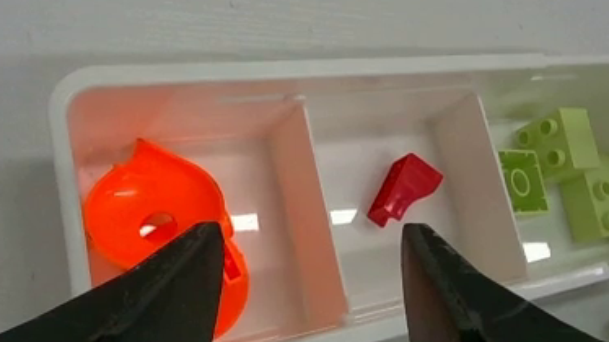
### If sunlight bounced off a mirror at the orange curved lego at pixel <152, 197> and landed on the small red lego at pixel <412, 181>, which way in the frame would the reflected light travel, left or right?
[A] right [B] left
[A]

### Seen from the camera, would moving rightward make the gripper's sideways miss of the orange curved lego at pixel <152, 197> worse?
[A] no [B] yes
[B]

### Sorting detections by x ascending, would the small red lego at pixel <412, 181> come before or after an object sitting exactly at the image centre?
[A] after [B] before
[A]

